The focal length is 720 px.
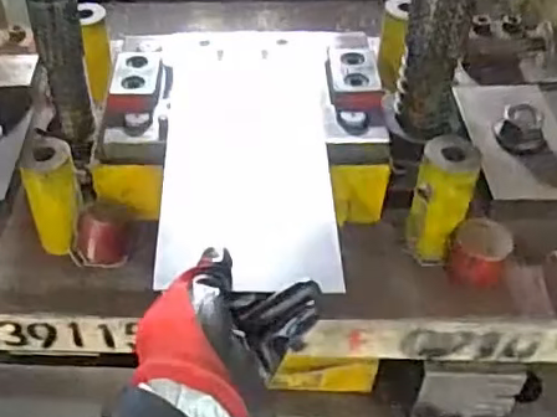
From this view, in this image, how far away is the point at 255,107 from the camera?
0.594 m

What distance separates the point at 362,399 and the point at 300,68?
291mm

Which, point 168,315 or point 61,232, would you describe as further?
point 61,232

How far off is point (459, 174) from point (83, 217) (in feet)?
0.930

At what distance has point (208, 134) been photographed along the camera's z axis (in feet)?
1.863

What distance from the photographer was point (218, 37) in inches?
26.22

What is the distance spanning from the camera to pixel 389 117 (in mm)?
647

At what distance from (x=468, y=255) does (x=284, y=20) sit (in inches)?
42.14

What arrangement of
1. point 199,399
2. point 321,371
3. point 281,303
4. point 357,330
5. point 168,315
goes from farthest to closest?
point 321,371
point 357,330
point 281,303
point 168,315
point 199,399

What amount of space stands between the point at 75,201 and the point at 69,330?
0.103 metres

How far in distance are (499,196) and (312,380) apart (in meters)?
0.216

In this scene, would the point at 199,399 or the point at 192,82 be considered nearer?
the point at 199,399

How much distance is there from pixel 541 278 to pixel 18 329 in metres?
0.406

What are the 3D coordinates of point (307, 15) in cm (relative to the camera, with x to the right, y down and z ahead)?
(6.0, -41.2, 154.6)

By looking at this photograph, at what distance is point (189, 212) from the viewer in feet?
1.655

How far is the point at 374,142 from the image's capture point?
566 mm

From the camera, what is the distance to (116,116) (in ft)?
1.895

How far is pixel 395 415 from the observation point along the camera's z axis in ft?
2.136

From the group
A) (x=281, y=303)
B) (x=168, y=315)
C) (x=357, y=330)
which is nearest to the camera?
(x=168, y=315)

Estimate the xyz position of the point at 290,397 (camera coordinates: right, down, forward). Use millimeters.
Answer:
(8, 161, 631)

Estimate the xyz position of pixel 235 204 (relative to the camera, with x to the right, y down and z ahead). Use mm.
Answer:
(-31, -3, 515)

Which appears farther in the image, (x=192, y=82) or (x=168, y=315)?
(x=192, y=82)

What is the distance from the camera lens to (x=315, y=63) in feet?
2.061
